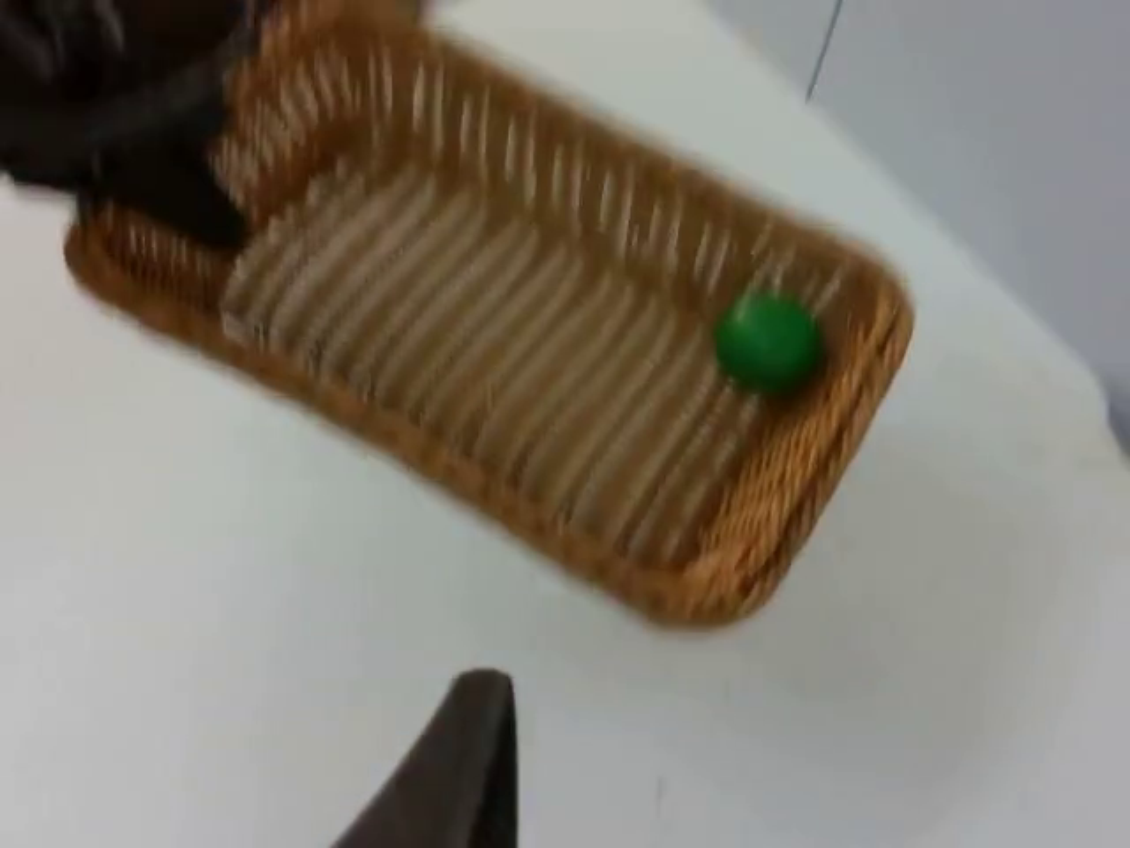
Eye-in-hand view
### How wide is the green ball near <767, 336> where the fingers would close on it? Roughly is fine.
5 centimeters

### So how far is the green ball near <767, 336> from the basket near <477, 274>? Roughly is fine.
14 centimeters

